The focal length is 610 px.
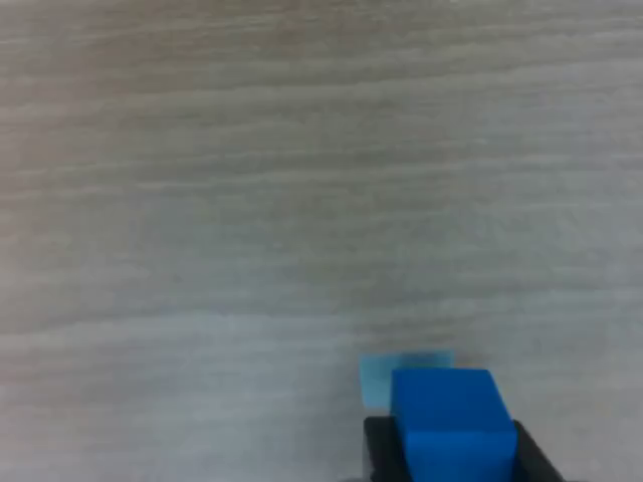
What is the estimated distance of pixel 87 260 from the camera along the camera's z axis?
16.4cm

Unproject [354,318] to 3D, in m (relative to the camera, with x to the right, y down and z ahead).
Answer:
(0.009, 0.021, 0.171)

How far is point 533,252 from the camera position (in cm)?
16.2

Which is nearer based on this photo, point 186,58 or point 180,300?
point 186,58

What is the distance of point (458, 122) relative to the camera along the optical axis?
148mm

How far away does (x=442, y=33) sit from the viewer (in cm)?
14.0

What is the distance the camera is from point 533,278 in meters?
0.17

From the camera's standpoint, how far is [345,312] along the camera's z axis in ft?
0.56

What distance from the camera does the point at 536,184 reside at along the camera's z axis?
0.15 metres

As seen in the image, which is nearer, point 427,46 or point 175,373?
point 427,46

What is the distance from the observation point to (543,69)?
5.61 inches

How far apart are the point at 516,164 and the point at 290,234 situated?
0.06 meters

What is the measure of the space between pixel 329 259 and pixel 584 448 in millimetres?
101

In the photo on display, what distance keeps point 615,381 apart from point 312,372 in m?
0.09

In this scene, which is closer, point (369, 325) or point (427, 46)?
point (427, 46)

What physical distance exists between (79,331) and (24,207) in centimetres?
3.8

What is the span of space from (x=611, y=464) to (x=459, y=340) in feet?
0.22

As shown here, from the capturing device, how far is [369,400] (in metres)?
0.18

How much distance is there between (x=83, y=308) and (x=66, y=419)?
0.131 feet

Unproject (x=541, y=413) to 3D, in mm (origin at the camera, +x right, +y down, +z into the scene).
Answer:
(65, 51, 184)

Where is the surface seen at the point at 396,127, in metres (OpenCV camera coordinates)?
(0.018, -0.028, 0.148)
